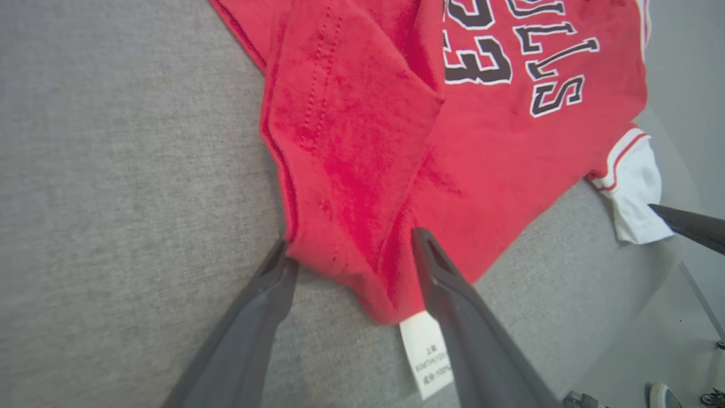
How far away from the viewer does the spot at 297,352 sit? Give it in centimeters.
9.7 centimeters, roughly.
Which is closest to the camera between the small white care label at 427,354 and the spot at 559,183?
The small white care label at 427,354 is nearer.
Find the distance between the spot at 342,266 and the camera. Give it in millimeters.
It's 99 millimeters away.
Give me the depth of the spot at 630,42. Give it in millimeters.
225 millimeters, roughly.
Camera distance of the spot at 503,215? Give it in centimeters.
Its depth is about 14.3 centimeters.
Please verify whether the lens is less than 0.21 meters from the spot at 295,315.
Yes
